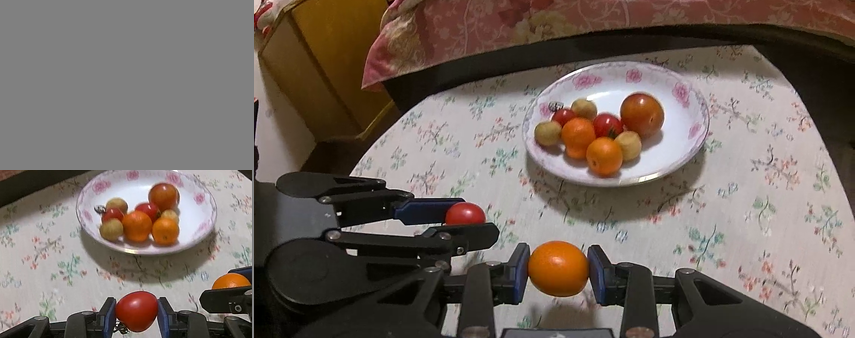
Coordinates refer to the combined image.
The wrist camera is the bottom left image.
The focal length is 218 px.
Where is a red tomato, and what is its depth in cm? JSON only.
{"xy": [136, 310], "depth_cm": 14.1}
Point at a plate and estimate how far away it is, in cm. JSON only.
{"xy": [200, 228], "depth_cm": 26.0}
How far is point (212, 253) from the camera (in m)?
0.263
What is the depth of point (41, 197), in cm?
32.2
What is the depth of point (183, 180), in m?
0.316
